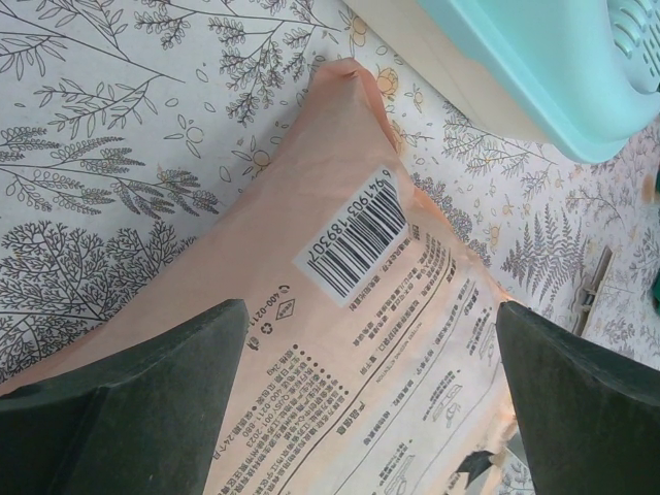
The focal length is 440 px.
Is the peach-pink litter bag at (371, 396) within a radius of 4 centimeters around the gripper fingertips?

no

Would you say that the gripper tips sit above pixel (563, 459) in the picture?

yes

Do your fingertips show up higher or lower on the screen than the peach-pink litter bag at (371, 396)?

higher

